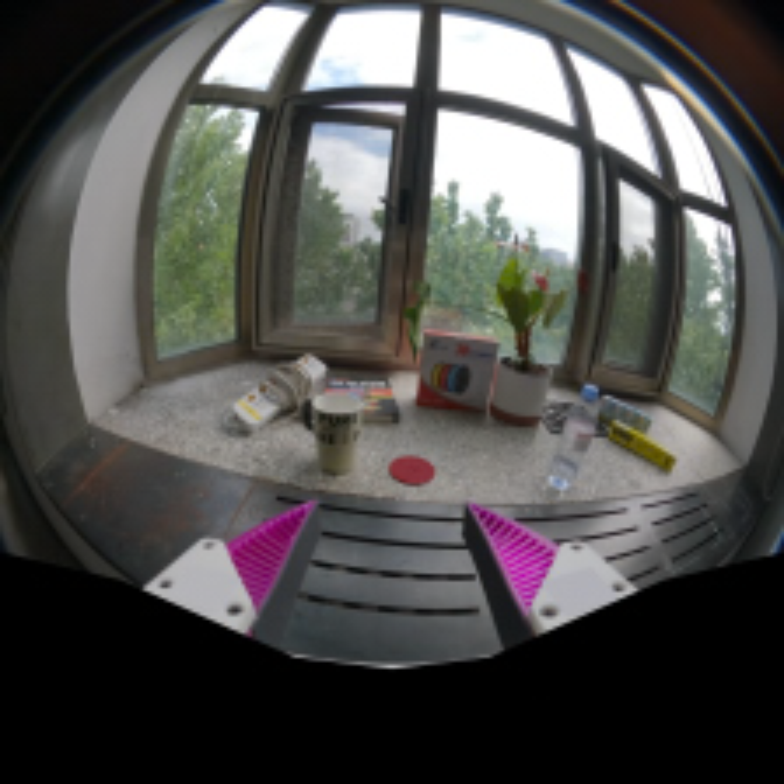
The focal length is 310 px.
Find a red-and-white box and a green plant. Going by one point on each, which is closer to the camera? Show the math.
Red-and-white box: at (456, 372), depth: about 82.9 cm
Green plant: at (523, 295), depth: about 67.8 cm
Compare the depths: 67.8 < 82.9
Closer to the camera: green plant
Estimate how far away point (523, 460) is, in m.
0.638
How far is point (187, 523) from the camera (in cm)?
36.9
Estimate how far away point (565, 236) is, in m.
0.967
